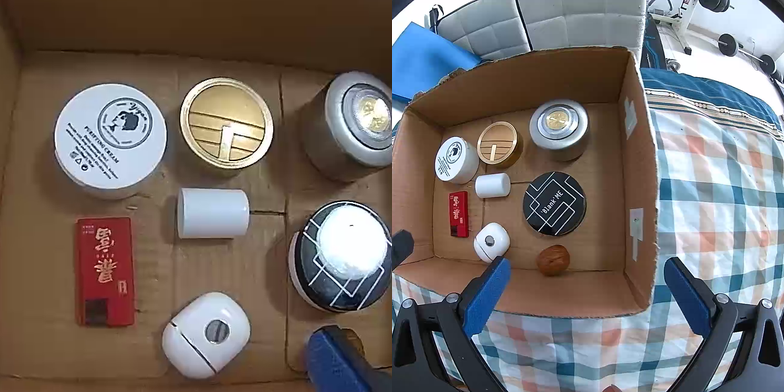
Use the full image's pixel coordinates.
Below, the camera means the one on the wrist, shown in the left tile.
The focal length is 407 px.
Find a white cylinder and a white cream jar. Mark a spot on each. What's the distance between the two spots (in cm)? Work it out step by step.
White cylinder: pixel (213, 212), depth ~ 25.0 cm
White cream jar: pixel (110, 141), depth ~ 23.9 cm
Difference in the image plane ~ 7.7 cm
Depth difference = 25.0 - 23.9 = 1.1 cm
Total distance = sqrt(difference in the image plane**2 + depth difference**2) = sqrt(7.7**2 + 1.1**2) = 7.8 cm
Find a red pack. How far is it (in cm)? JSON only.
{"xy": [104, 272], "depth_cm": 25.4}
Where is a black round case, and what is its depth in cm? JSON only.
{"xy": [342, 259], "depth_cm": 24.0}
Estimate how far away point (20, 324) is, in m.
0.26
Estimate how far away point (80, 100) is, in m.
0.24
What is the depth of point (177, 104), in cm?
28.6
